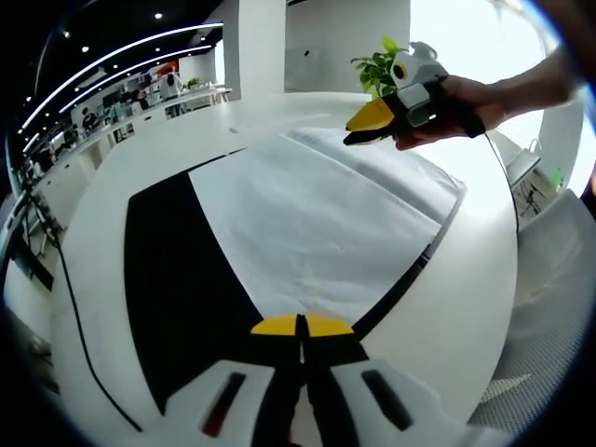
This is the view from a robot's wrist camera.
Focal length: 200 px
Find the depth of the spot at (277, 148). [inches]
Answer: 11.8in, roughly.
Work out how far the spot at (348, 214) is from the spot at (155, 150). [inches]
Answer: 19.0in or so.
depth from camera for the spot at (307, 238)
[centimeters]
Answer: The camera is 17.1cm from the spot at (307, 238).
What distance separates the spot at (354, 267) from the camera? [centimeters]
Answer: Estimated at 14.9cm.
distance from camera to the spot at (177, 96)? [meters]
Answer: Estimated at 2.948m.
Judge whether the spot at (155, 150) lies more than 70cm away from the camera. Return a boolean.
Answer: false
